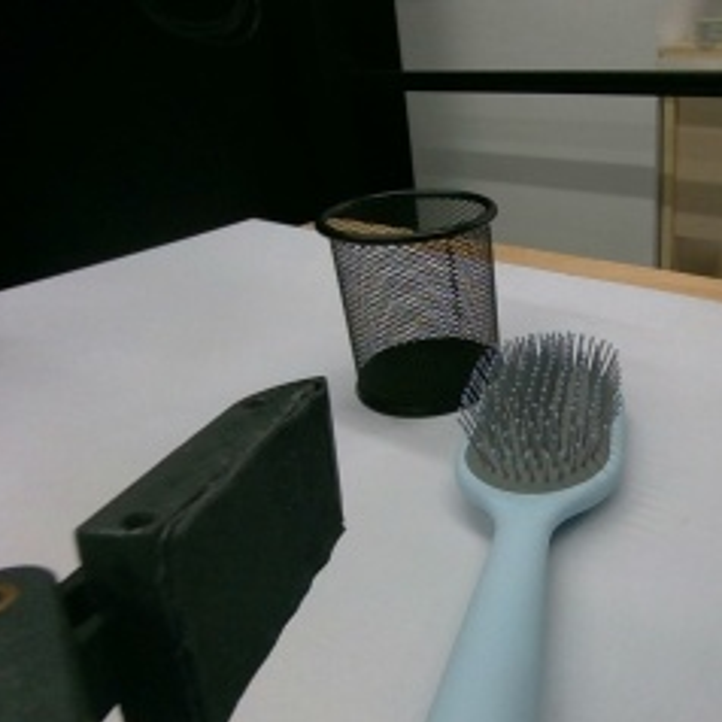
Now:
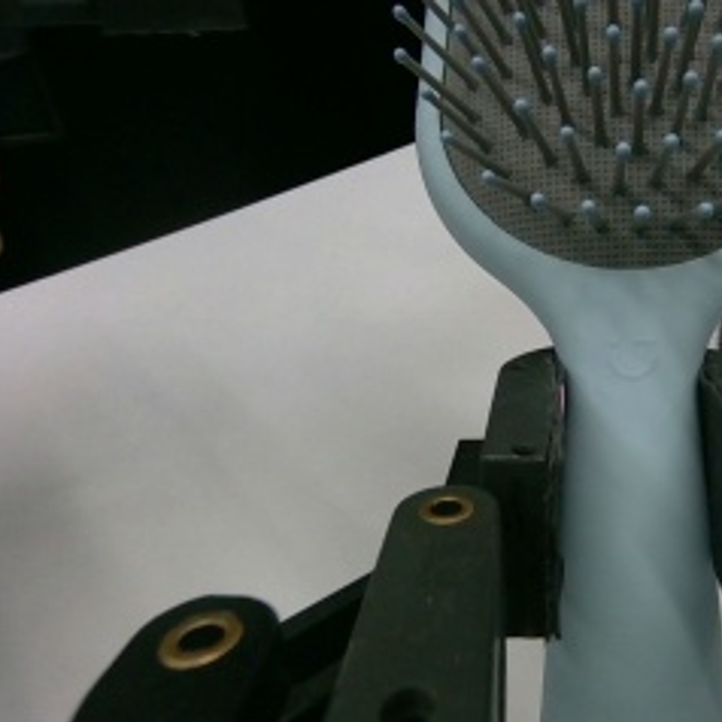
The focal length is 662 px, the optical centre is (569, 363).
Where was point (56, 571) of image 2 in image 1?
out of view
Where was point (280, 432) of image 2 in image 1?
out of view
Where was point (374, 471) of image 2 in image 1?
[71, 451]
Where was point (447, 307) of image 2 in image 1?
[167, 348]
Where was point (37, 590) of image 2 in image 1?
out of view
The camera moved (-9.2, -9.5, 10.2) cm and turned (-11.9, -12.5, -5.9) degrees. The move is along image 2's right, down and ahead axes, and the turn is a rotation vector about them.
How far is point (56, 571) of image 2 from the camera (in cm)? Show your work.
Match in image 1: out of view, so can't triangulate
Depth ≈ 24.1 cm
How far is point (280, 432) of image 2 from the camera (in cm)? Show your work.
Match in image 1: out of view, so can't triangulate
Depth ≈ 29.2 cm
